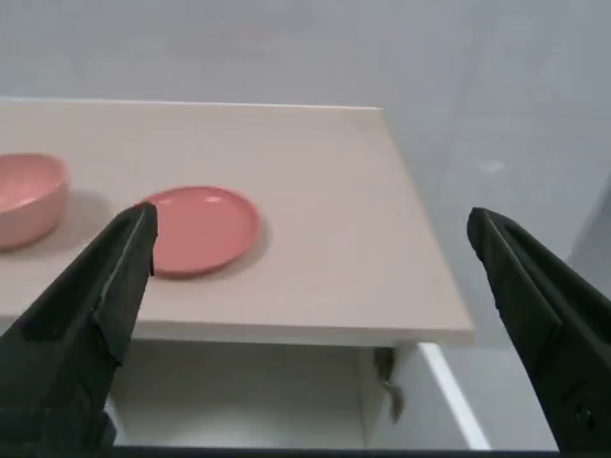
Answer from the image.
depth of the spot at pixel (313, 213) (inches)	22
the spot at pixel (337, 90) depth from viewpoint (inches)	35
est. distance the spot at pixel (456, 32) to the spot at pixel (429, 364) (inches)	27
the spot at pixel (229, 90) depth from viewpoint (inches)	34
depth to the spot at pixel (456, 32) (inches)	33
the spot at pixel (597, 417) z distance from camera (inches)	3
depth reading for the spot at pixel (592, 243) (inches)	68
